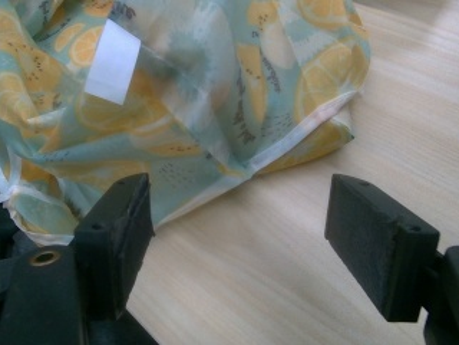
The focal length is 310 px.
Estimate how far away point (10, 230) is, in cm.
26.7
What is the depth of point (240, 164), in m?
0.16
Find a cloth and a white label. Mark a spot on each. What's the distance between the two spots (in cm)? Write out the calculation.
Cloth: pixel (251, 65), depth ≈ 16.0 cm
White label: pixel (112, 68), depth ≈ 8.7 cm
Offset in the image plane ≈ 5.5 cm
Depth offset = 16.0 - 8.7 = 7.3 cm
Straight-line distance = √(offset in the image plane² + depth offset²) = √(5.5² + 7.3²) = 9.1 cm
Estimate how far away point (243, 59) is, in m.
0.16
